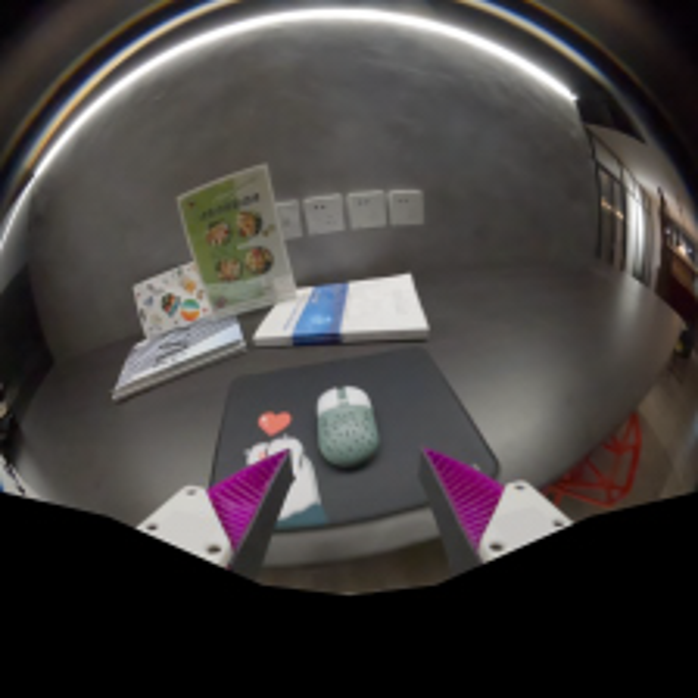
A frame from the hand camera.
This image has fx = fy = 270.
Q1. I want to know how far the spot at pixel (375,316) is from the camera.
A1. 47.5 centimeters

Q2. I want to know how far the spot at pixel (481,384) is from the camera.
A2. 33.4 centimeters

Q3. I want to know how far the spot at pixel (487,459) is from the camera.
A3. 23.4 centimeters

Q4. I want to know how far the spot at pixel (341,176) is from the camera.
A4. 54.8 centimeters

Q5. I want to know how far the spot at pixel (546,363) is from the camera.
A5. 35.1 centimeters

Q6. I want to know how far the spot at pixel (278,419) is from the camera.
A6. 31.5 centimeters

